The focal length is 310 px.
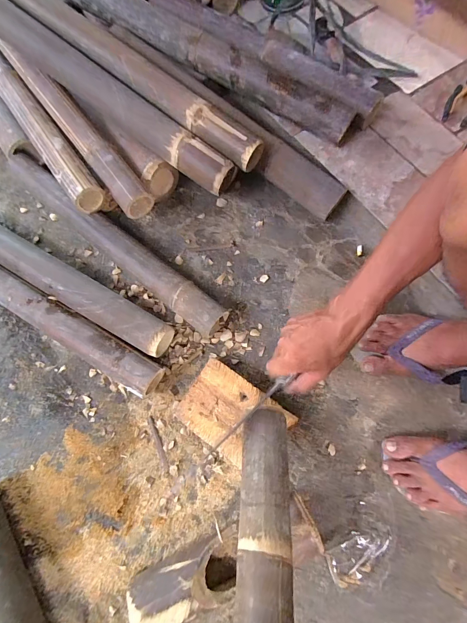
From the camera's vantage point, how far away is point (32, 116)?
0.596 meters

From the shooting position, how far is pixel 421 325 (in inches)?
20.26

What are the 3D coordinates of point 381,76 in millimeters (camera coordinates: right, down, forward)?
(295, -467, 666)

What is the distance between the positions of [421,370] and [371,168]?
1.279ft

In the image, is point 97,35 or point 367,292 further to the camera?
point 97,35

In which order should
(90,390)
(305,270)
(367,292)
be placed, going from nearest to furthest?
(367,292)
(90,390)
(305,270)

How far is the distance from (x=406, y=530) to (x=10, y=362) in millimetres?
712

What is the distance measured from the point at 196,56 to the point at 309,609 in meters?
0.942

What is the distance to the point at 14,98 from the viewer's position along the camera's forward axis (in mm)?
610

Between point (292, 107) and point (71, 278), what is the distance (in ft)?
1.666

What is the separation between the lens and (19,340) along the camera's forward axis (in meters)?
0.568

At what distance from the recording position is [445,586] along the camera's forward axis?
44.3cm

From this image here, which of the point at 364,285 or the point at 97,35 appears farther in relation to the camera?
the point at 97,35

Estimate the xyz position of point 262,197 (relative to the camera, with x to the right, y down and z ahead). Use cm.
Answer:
(5.8, -23.0, 65.4)

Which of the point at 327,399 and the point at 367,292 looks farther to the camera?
the point at 327,399

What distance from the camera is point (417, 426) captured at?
1.674 feet

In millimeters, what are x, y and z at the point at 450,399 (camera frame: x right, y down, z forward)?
(349, 143, 512)

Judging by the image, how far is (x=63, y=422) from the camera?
1.706 ft

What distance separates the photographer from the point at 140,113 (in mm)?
567

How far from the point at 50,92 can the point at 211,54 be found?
31.2cm

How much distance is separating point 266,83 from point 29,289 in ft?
1.863

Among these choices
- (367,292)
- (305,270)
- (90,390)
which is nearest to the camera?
(367,292)

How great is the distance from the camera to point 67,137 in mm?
589
